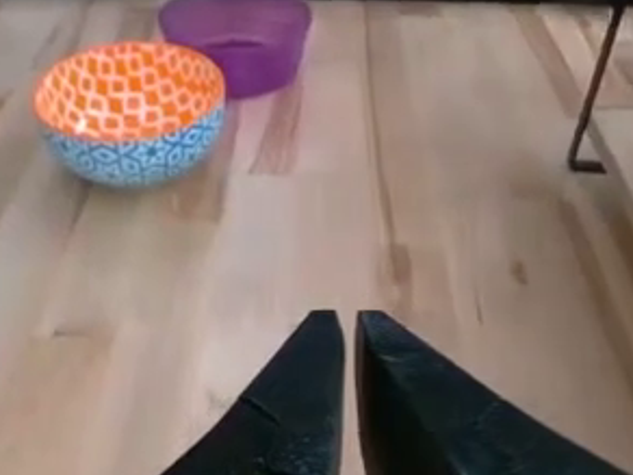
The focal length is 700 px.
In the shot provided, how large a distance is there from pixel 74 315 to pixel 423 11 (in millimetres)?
443

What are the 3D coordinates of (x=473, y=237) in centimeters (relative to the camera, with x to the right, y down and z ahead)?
(9.2, 0.0, 42.2)

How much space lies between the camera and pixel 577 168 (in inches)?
18.72

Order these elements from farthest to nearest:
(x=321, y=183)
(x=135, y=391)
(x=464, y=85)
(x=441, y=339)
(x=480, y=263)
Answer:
(x=464, y=85) > (x=321, y=183) > (x=480, y=263) > (x=441, y=339) > (x=135, y=391)

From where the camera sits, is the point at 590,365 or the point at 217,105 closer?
the point at 590,365

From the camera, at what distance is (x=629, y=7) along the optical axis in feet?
2.215

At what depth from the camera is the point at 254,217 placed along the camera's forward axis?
0.426m

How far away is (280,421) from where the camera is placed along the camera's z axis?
0.233ft

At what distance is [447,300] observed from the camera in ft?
1.253

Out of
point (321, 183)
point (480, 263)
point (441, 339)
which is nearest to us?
point (441, 339)

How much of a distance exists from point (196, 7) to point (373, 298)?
31.4cm

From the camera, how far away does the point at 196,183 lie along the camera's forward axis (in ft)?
1.476

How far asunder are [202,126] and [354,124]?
133 mm

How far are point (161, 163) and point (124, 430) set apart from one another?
0.159 metres

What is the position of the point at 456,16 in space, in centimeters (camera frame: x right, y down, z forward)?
(12.6, -20.1, 64.9)

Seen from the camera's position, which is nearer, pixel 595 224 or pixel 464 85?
pixel 595 224

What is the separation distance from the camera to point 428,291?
386 mm

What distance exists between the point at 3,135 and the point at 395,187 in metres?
0.271

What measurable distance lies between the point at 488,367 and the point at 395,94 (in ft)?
0.851

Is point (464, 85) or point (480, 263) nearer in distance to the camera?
point (480, 263)

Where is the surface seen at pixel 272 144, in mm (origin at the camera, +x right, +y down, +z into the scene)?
(-31, -64, 487)

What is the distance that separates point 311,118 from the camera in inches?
20.21

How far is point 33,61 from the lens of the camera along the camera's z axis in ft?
1.849
